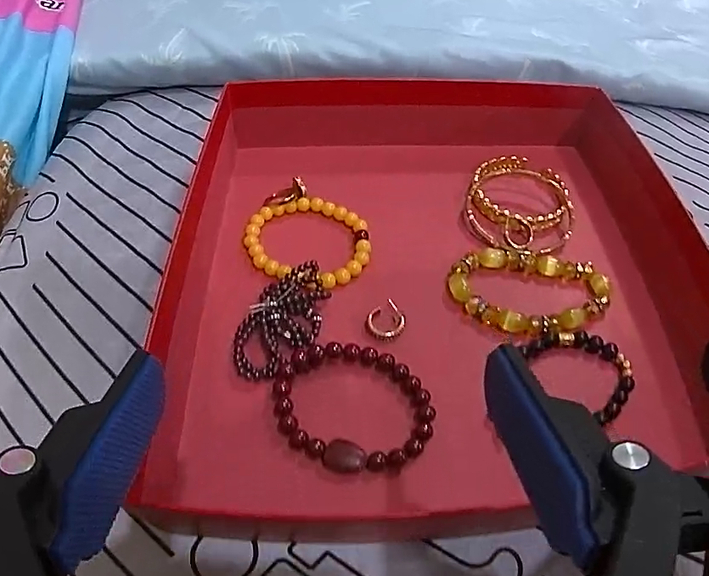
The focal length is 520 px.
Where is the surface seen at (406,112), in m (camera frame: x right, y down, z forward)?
(0.032, -0.105, 0.302)

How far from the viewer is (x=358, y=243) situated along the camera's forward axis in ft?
0.87

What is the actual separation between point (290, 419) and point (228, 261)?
0.10 m

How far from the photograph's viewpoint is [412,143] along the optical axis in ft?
1.05

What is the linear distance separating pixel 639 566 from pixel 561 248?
23.3 centimetres

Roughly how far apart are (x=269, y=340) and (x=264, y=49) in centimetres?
22.4

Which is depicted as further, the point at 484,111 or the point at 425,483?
the point at 484,111

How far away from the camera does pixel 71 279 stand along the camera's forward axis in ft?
0.82

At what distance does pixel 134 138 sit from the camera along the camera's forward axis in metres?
0.33

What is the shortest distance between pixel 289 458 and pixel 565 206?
198 millimetres

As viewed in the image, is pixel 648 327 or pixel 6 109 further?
pixel 6 109

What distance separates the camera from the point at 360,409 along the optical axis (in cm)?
21.4

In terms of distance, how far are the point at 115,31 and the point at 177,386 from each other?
1.044 feet

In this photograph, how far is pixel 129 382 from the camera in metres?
0.10

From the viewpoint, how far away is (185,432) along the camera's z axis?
202 mm

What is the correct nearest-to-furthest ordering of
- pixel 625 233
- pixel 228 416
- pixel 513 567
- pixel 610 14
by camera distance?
pixel 513 567, pixel 228 416, pixel 625 233, pixel 610 14

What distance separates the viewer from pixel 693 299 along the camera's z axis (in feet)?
0.70

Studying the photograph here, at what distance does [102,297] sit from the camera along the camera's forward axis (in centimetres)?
24.5

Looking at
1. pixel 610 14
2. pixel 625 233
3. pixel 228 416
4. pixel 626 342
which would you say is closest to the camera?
pixel 228 416

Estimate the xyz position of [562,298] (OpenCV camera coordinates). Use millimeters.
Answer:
(104, 8, 248)

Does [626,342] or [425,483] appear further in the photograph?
[626,342]

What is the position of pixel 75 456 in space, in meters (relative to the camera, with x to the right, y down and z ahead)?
(-0.046, 0.030, 0.076)

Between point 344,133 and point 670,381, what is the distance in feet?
0.77
